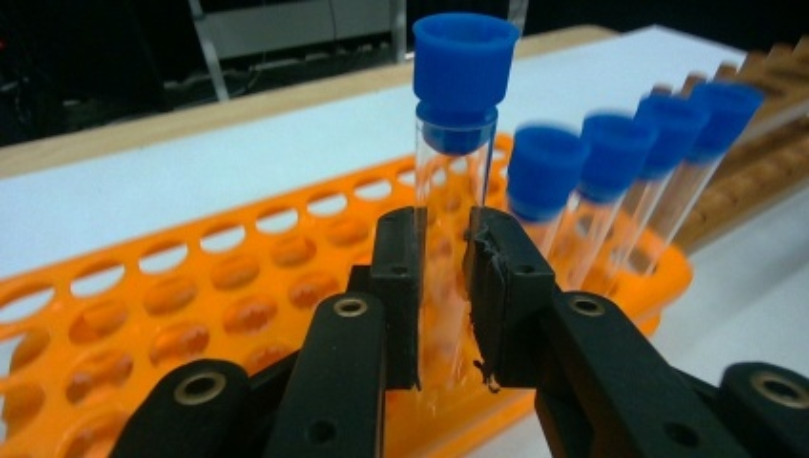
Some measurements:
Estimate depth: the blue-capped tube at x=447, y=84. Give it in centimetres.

I'd say 5.9 cm.

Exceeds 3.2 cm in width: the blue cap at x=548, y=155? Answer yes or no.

no

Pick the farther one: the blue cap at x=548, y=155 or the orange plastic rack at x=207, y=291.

The more distant is the orange plastic rack.

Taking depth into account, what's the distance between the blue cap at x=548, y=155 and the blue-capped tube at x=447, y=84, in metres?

Straight line: 0.034 m.

